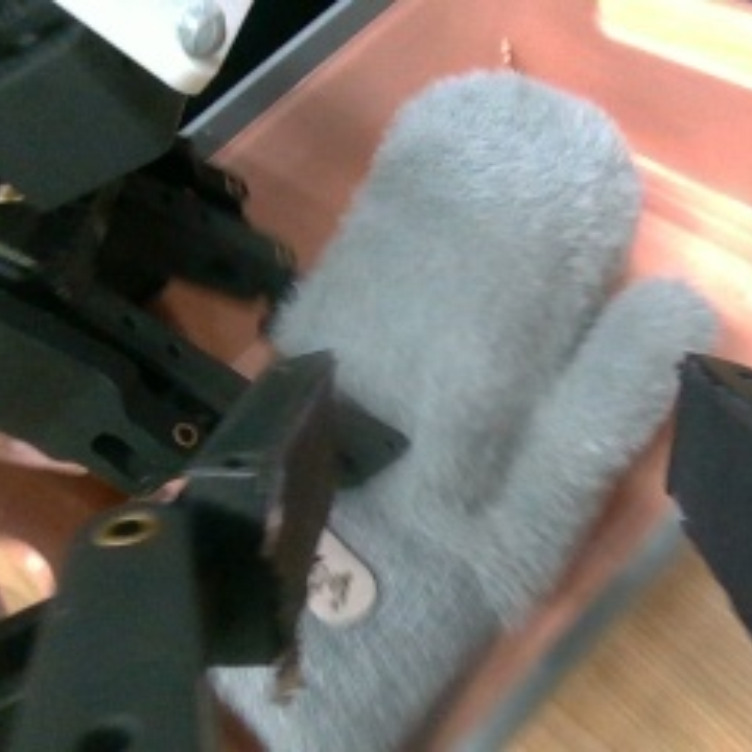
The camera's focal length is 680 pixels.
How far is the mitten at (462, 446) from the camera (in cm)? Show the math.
Real size: about 9.8 cm
Endpoints: (273, 328), (586, 524)
Apparent size = sqrt((586 - 273)^2 + (524 - 328)^2) = 369 px
Distance = focal length * real size / apparent size = 680 * 9.8 / 369 = 18.1 cm
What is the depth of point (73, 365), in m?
0.100
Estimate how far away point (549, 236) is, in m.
0.189
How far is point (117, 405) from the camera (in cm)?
10.1
